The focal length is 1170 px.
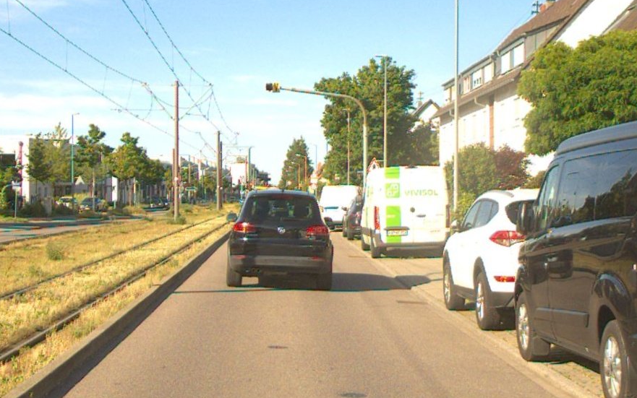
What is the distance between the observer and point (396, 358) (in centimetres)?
1164

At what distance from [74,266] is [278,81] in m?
22.4

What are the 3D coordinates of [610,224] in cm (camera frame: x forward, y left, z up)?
(888, -221, -18)

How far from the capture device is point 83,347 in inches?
425

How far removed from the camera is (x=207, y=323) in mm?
14383

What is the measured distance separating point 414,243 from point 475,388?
784 inches

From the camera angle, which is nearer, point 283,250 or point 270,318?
point 270,318

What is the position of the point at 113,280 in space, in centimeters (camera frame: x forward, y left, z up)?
(2081, 367, -139)

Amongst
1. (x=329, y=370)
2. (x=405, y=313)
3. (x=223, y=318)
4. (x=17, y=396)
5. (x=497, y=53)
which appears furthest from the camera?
(x=497, y=53)

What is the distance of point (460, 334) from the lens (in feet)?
45.4

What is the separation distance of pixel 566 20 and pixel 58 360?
48676 millimetres

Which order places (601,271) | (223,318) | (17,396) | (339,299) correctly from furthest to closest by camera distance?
(339,299) → (223,318) → (601,271) → (17,396)

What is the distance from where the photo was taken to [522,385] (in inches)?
394

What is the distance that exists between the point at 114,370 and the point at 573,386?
13.0 feet

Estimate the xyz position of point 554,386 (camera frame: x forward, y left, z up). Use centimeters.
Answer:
(1009, -203, -153)

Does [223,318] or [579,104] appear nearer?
[223,318]

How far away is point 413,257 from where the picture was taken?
29.4 m

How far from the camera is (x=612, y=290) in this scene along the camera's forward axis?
28.5ft

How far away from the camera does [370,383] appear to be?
10.1 meters

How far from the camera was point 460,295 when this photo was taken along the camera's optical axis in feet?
55.3

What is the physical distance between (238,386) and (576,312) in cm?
285

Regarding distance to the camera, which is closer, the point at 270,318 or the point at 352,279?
the point at 270,318

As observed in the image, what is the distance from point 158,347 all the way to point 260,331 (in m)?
2.00
